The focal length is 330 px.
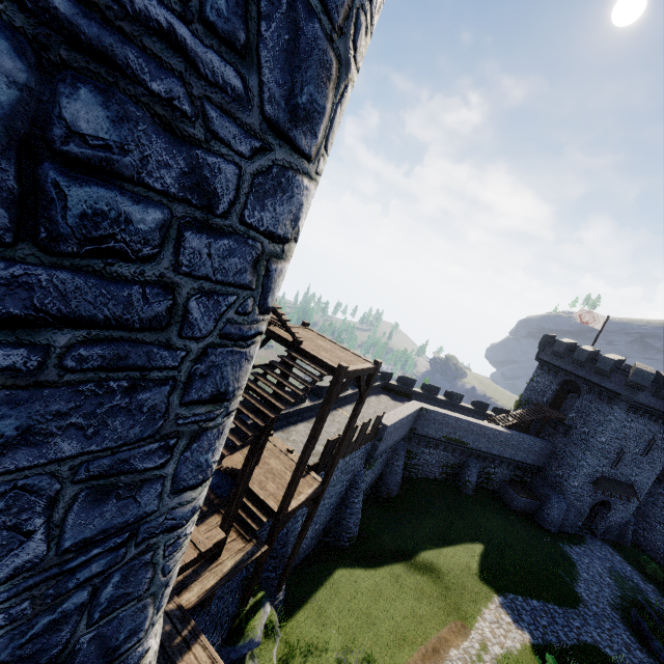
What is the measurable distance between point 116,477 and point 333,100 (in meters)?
3.15

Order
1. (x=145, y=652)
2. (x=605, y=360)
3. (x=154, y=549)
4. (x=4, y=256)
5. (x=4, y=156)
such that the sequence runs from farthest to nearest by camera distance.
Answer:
(x=605, y=360)
(x=145, y=652)
(x=154, y=549)
(x=4, y=256)
(x=4, y=156)

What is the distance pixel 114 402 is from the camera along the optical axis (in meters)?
2.08

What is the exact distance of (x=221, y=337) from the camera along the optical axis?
2.57 meters

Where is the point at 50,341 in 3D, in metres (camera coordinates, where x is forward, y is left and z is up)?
(1.66, 1.41, -0.05)

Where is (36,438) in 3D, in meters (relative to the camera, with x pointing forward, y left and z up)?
(1.80, 1.60, -0.58)

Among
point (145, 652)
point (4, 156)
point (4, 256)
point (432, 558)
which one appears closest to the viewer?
point (4, 156)

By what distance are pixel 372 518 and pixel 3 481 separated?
1136 inches

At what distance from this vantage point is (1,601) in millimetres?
2037

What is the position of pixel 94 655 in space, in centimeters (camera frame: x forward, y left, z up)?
(297, 212, -289)

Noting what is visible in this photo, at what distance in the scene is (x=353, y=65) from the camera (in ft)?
8.33

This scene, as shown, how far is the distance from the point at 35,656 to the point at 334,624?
19.3 metres

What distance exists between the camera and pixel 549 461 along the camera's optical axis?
112 feet

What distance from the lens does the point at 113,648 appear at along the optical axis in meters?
3.15

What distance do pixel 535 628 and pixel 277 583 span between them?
16.2m

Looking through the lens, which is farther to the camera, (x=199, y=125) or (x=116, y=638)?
(x=116, y=638)

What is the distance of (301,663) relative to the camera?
14.3 meters

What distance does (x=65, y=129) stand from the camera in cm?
138

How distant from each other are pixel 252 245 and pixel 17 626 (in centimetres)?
300

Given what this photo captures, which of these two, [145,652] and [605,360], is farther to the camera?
[605,360]

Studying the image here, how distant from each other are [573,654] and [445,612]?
727 centimetres

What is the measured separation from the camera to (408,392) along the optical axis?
3334 centimetres

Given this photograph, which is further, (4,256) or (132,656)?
(132,656)
